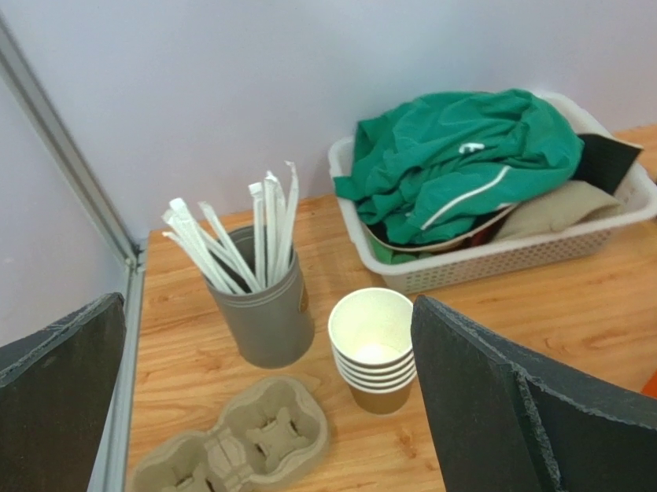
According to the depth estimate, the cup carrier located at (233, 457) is 509 mm from the camera.
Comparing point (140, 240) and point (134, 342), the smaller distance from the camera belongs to point (134, 342).
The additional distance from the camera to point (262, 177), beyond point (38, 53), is 204 mm.
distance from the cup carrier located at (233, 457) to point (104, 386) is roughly 427 mm
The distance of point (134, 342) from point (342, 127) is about 433 mm.
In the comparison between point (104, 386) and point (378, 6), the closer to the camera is point (104, 386).
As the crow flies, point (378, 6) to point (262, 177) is 296 mm.
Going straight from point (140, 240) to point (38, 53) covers 346 mm.
